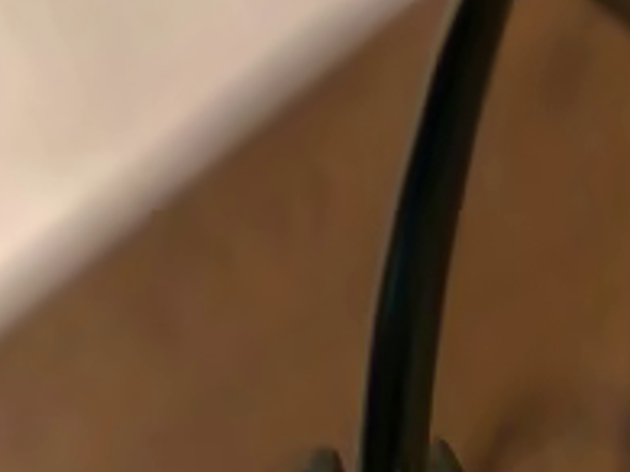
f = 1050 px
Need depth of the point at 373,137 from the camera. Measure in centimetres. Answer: 47.9
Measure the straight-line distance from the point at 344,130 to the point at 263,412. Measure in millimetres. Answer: 134
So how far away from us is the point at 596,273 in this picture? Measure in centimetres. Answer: 43.7
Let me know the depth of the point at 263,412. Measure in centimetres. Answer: 43.1
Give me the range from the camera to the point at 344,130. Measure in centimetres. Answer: 48.3
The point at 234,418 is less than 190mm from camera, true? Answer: nope
